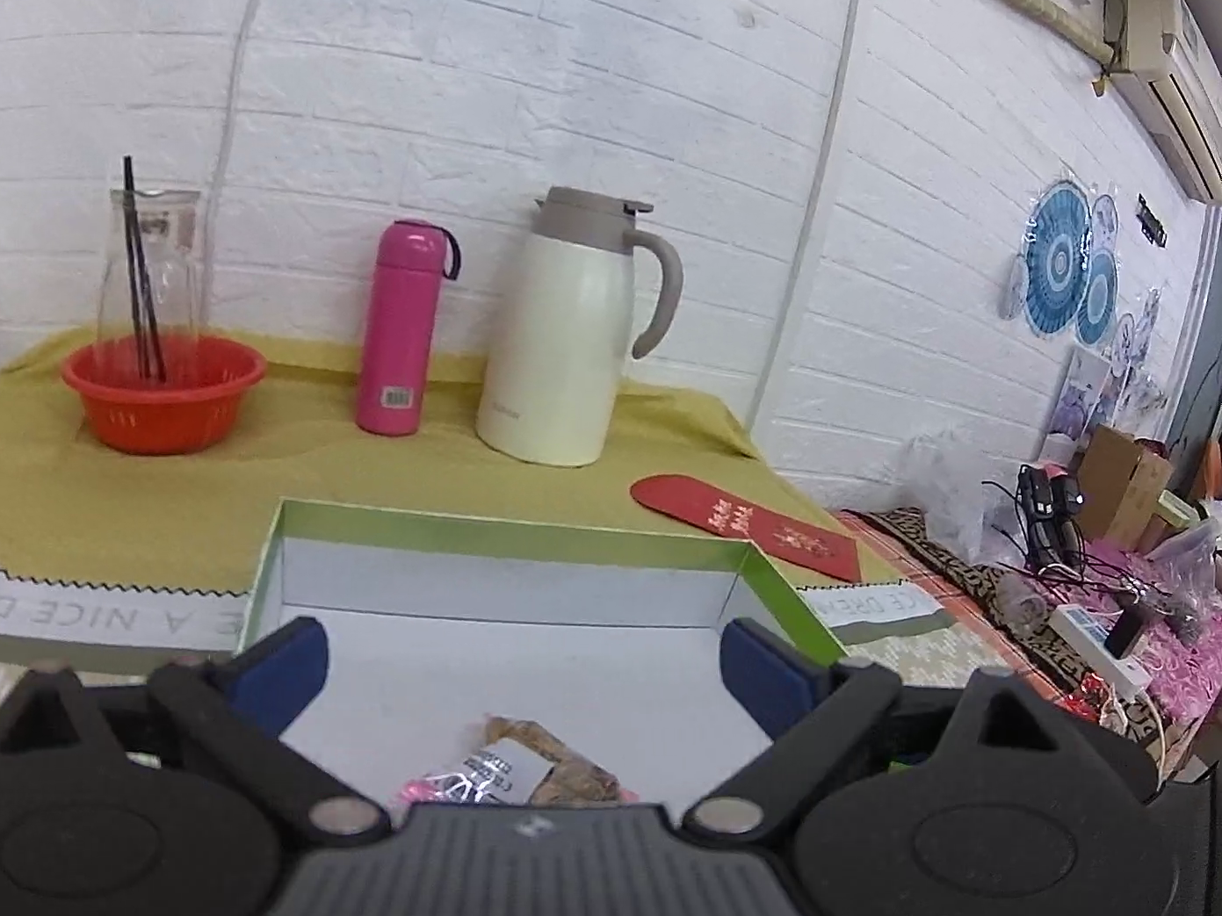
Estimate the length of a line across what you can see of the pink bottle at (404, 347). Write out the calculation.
Actual size ≈ 19.9 cm
Endpoints: (390, 435), (425, 222)
Size in pixels = √((425 - 390)² + (435 - 222)²) = 216 px
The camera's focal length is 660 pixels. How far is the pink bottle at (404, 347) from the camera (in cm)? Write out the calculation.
Depth = focal length · actual size / size in pixels = 660 · 19.9 / 216 = 60.8 cm
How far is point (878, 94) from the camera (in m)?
0.678
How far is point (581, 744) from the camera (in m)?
0.299
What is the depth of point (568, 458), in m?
0.633
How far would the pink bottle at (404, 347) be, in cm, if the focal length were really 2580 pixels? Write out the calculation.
Depth = focal length · actual size / size in pixels = 2580 · 19.9 / 216 = 237.7 cm
